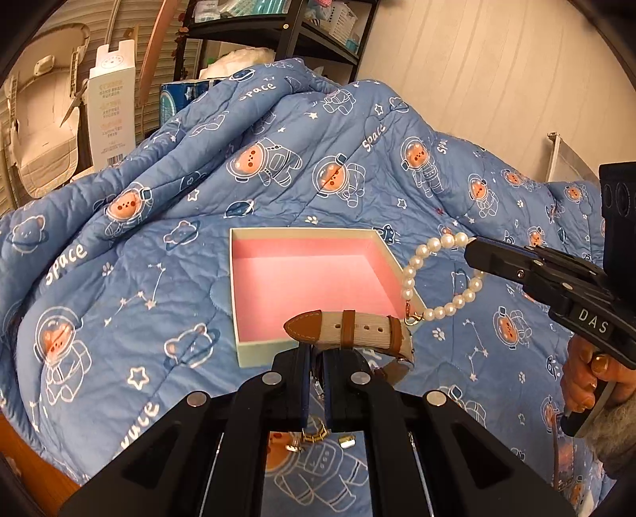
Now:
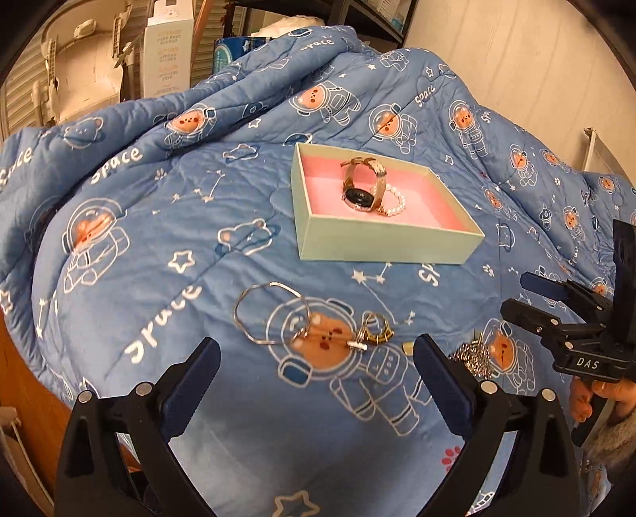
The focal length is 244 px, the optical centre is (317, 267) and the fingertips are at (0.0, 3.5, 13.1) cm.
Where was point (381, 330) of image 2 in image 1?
[317, 430]
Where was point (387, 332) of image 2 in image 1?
[322, 432]
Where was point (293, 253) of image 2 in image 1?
[232, 361]
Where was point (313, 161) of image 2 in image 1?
[249, 244]
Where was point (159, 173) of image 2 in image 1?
[105, 268]
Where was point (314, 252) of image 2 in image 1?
[250, 361]
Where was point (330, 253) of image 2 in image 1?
[267, 358]
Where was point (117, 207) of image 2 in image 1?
[73, 316]
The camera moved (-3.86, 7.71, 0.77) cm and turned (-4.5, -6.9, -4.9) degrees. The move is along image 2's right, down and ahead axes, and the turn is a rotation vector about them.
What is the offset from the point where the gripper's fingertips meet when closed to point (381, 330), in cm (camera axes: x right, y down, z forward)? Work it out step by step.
In image 1: (317, 430)
Lens distortion: too large to triangulate
Estimated depth ≈ 17.8 cm
Right of the camera ≈ 4.9 cm
Down from the camera ≈ 4.8 cm
Offset = (right, down, depth) - fingertips = (4.9, 4.8, 17.8) - (0.0, 3.5, 13.1) = (4.9, 1.3, 4.7) cm
Is that point where the fingertips would close? no
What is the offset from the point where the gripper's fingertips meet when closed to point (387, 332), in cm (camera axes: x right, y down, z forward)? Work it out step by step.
In image 1: (322, 432)
Lens distortion: too large to triangulate
Estimated depth ≈ 17.8 cm
Right of the camera ≈ 5.4 cm
Down from the camera ≈ 5.0 cm
Offset = (right, down, depth) - fingertips = (5.4, 5.0, 17.8) - (0.0, 3.5, 13.1) = (5.4, 1.5, 4.7) cm
Is that point where the fingertips would close? no
